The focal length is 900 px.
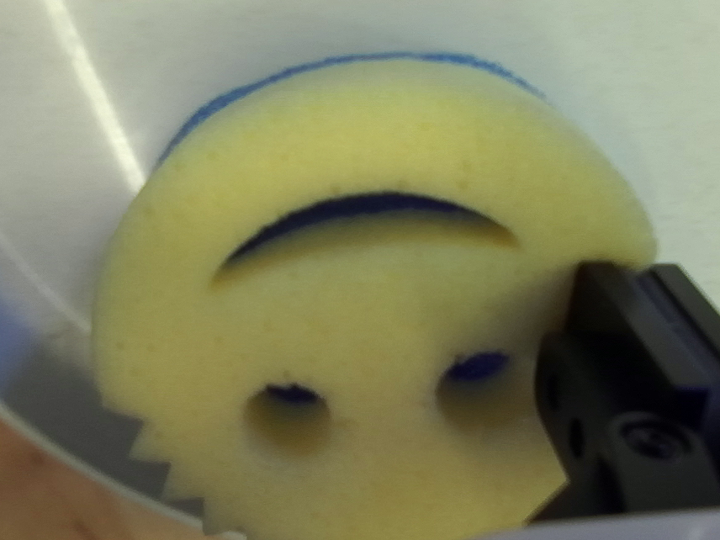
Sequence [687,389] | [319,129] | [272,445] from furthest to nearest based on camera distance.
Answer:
[272,445] > [319,129] > [687,389]

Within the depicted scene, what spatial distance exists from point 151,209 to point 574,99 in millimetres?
89

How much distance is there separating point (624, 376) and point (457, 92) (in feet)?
0.16

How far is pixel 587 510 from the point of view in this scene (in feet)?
0.36

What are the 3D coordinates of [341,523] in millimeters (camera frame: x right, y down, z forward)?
(-4, 50, 175)

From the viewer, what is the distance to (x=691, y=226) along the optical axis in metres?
0.20

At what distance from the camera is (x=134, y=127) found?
0.18 meters

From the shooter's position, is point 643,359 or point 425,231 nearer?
point 643,359

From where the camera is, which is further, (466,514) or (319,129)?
(466,514)

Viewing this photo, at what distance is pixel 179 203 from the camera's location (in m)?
0.14

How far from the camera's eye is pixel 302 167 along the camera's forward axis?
144 millimetres

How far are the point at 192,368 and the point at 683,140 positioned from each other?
0.358ft

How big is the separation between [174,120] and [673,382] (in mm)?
108

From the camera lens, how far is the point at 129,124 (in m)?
0.18

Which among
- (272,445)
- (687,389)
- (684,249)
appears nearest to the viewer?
(687,389)

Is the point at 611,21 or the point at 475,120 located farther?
the point at 611,21

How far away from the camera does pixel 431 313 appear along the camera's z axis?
0.515 ft

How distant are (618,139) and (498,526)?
0.08 metres

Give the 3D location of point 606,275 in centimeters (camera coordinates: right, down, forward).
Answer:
(3.9, 0.1, 14.9)

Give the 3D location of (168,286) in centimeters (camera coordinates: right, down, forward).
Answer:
(-3.3, 0.3, 15.1)

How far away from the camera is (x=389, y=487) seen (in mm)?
172

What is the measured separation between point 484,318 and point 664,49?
6.7 cm

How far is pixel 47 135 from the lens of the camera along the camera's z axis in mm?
179
